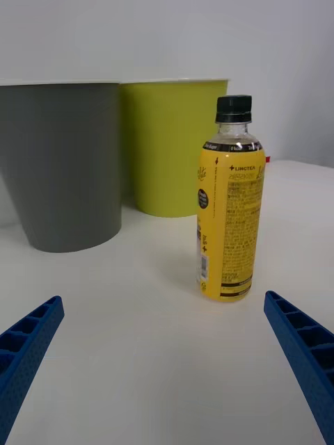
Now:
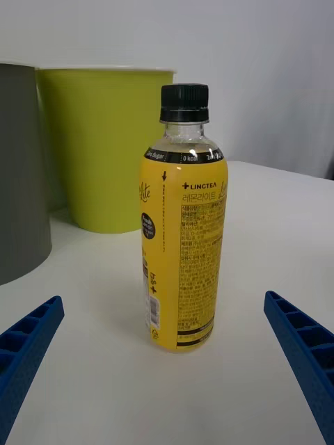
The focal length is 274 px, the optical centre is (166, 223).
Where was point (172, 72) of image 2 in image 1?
[227, 80]
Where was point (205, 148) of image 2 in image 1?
[248, 141]
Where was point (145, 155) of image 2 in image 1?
[203, 146]
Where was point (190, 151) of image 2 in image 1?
[236, 143]
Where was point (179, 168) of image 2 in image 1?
[227, 155]
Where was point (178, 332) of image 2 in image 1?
[222, 284]
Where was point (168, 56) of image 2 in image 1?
[224, 64]
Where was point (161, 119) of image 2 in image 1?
[216, 121]
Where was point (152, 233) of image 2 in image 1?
[205, 204]
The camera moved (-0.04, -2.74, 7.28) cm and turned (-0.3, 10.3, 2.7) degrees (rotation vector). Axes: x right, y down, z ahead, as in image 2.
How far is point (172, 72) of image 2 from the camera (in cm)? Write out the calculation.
Match in image 1: (227, 80)
Lens distortion: small
With the camera's turn undone = (227, 80) rotated by (0.3, -10.3, -2.7) degrees = (170, 80)
Parallax in y = 80 − 72 = 8 px, too small to triangulate
Estimated depth ≈ 37.2 cm
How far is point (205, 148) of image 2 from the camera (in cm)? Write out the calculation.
Match in image 1: (248, 141)
Lens distortion: small
With the camera's turn undone = (248, 141) rotated by (0.3, -10.3, -2.7) degrees = (193, 140)
Parallax in x = 193 − 205 = -12 px
Pixels from centre = 193 − 166 = 27 px
Depth = (focal length × move right − pixels from centre × move ahead) / parallax = (274 × (-0.04) − 27 × 7.28) / (-12) = (-10.96 − 196.56) / (-12) = -207.52 / (-12) = 17.3 cm
